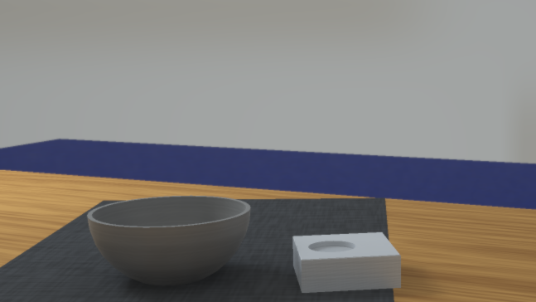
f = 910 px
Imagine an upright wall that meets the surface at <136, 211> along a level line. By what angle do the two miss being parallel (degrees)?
10 deg

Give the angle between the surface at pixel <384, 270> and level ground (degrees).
90 deg

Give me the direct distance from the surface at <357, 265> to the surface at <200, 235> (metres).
0.102 metres

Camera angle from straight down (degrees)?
82 deg

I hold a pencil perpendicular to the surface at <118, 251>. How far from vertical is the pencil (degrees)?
68 deg

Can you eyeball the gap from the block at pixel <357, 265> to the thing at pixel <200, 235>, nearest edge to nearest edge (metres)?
0.034 metres

